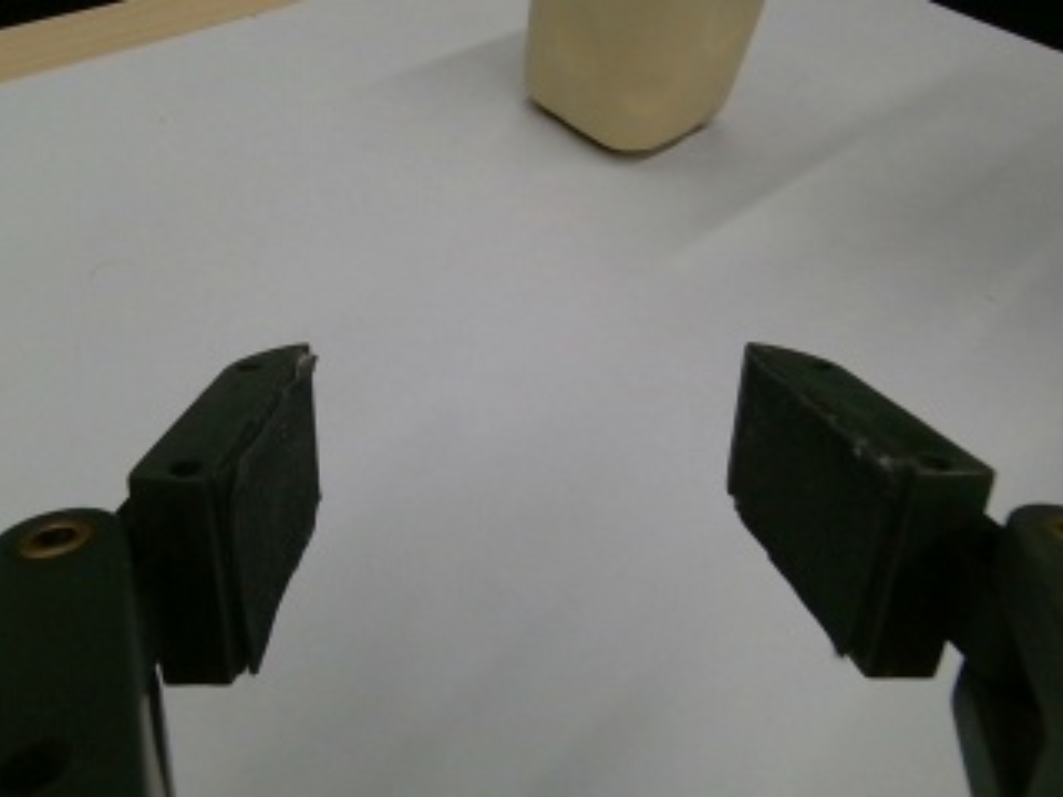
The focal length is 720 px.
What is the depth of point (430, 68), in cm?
38.3
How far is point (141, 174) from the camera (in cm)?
30.6
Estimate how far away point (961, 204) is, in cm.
34.1
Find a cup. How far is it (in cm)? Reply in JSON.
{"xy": [639, 64], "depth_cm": 30.3}
